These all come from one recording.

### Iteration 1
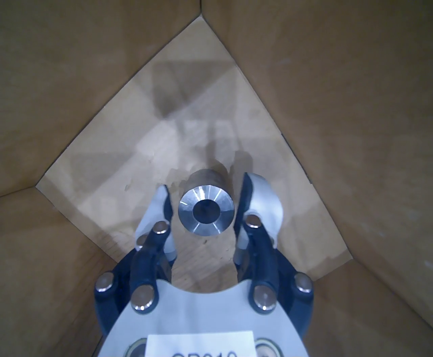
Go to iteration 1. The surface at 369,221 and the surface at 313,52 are 4.5 in apart.
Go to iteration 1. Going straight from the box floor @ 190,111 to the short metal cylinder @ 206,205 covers 3.2 in.

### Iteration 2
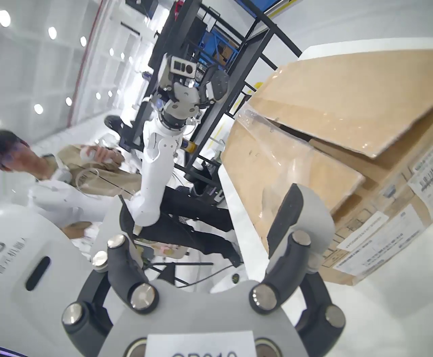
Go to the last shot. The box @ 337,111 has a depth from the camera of 6.5 in.
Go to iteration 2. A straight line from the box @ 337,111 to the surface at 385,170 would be 3.0 in long.
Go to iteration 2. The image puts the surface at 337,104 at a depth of 6.7 in.
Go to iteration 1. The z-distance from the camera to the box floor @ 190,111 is 5.5 in.
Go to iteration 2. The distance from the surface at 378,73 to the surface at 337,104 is 1.8 in.
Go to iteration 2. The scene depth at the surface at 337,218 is 5.7 in.
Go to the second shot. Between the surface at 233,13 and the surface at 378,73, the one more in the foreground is the surface at 378,73.
